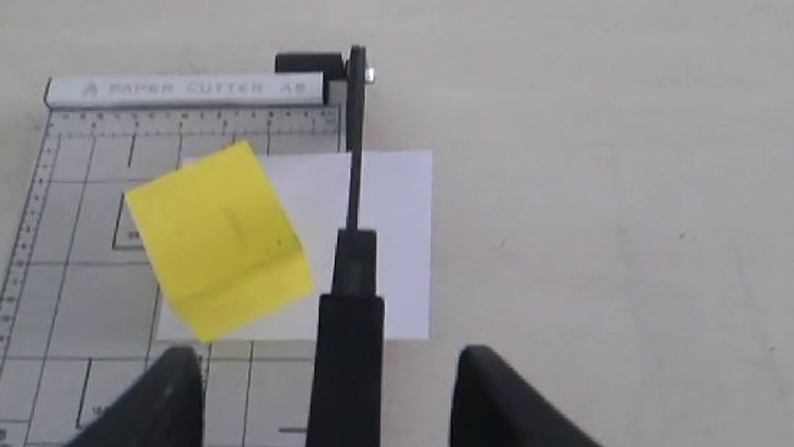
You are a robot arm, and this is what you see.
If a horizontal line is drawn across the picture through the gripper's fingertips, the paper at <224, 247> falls above it.
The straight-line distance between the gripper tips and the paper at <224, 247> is 18.3 cm.
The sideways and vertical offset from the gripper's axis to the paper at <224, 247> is 4.3 cm left and 4.8 cm down.
